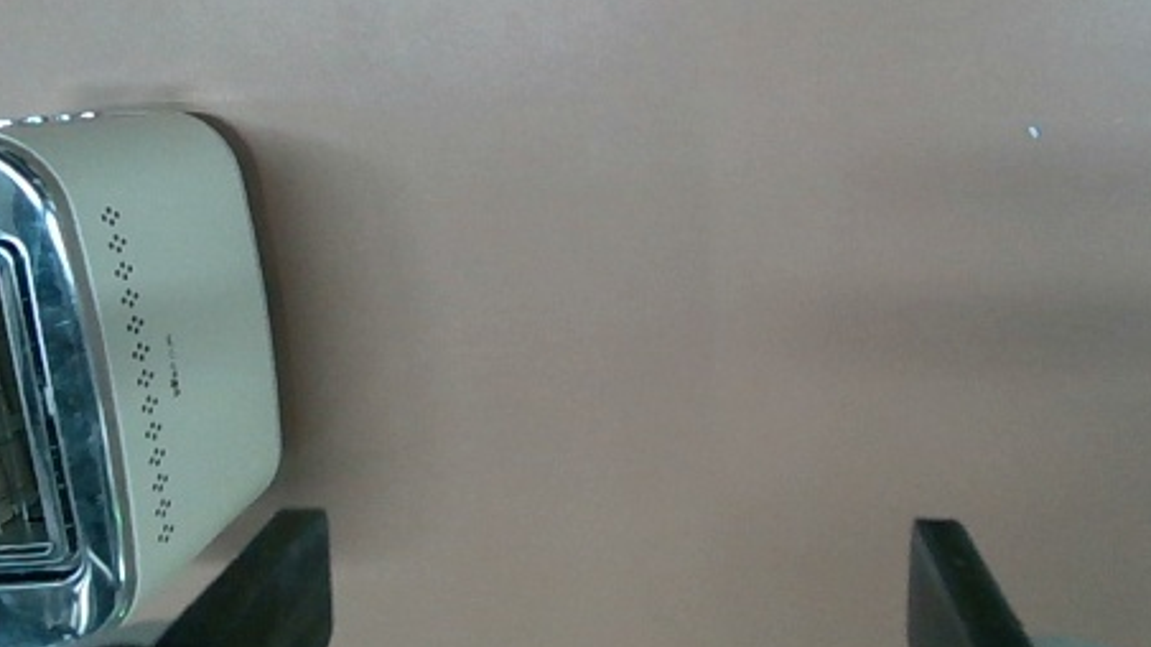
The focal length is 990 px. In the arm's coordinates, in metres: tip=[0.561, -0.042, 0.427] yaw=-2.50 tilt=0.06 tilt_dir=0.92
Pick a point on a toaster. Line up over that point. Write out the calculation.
Toaster: at (64, 368)
Spot straight below the gripper: (705, 229)
Gap right in the image ≈ -0.281 m
Gap up in the image ≈ -0.037 m
Image right, in the arm's axes = (cos(yaw), sin(yaw)) = (cos(-2.50), sin(-2.50)) = (-0.801, -0.598)
Image up, in the arm's axes = (-sin(yaw), cos(yaw)) = (0.598, -0.801)
Move = gap right · image right + gap up · image up = -0.281 · (-0.801, -0.598) + (-0.037) · (0.598, -0.801) = (0.203, 0.198) m
Goal = tip + move = (0.561, -0.042) + (0.203, 0.198) = (0.764, 0.156) m
Length of the move = √(0.203² + 0.198²) = 0.284 m
Lined up before the move (within 0.02 m)? 0.284 ≥ 0.02, so no
